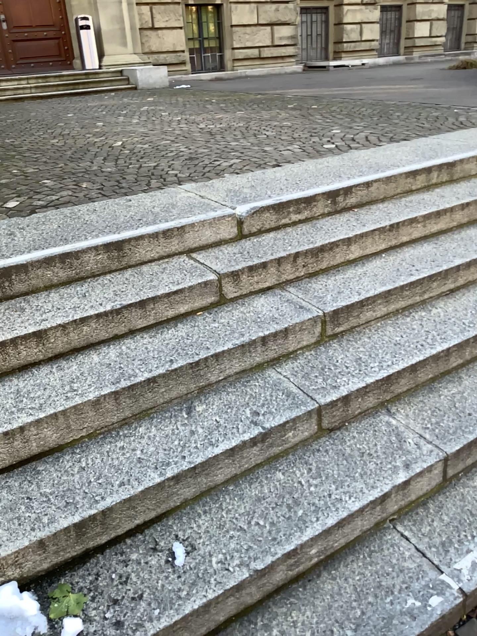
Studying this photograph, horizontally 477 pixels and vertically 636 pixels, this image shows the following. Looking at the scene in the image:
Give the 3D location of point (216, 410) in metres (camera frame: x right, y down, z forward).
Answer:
(-0.08, 0.36, 1.92)

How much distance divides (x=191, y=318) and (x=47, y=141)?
11.1ft

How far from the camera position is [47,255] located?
221 centimetres

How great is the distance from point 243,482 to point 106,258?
3.77 feet

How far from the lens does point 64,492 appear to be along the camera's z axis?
1595 millimetres

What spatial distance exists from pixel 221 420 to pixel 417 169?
226 cm

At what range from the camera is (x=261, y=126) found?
4930mm

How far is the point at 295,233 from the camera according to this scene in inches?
106

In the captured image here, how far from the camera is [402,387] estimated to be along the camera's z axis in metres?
2.16

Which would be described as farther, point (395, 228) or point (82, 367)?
point (395, 228)

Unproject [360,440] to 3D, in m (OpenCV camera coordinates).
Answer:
(0.46, 0.48, 1.95)

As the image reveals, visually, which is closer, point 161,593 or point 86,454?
point 161,593

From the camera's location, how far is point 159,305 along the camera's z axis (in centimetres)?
219

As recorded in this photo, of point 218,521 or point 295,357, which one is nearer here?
point 218,521

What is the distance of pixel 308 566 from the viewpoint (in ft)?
5.31

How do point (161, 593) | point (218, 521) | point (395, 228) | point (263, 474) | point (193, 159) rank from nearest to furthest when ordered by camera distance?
point (161, 593)
point (218, 521)
point (263, 474)
point (395, 228)
point (193, 159)

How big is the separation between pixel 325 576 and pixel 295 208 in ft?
6.03

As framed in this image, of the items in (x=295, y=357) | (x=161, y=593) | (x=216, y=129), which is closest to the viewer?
(x=161, y=593)

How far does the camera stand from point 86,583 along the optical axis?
1.47 meters

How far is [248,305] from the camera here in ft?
7.60

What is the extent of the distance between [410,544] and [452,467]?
38cm

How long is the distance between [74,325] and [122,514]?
752 millimetres

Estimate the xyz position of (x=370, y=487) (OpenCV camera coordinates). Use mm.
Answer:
(439, 582, 1735)
